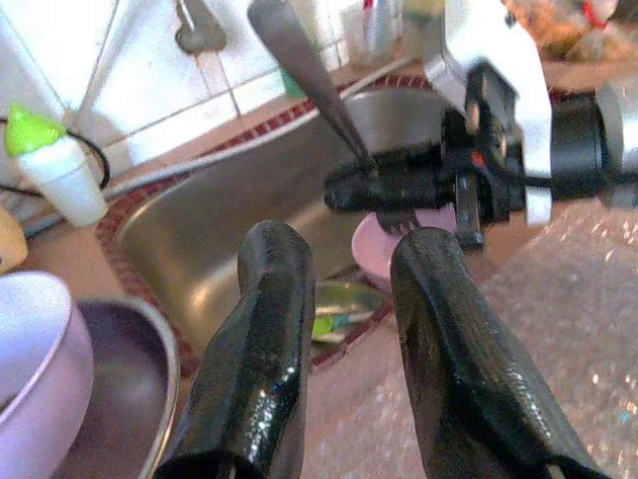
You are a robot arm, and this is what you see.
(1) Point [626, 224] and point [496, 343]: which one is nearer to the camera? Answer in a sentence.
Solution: Of the two, point [626, 224] and point [496, 343], the one nearest the camera is point [496, 343].
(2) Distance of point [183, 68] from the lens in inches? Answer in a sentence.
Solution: The camera is separated from point [183, 68] by 20.0 inches.
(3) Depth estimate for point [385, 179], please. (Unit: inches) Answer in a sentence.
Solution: From the viewpoint of this photo, point [385, 179] is 9.2 inches away.
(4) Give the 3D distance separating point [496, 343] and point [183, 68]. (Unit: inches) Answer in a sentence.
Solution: From point [496, 343] to point [183, 68] it is 21.2 inches.
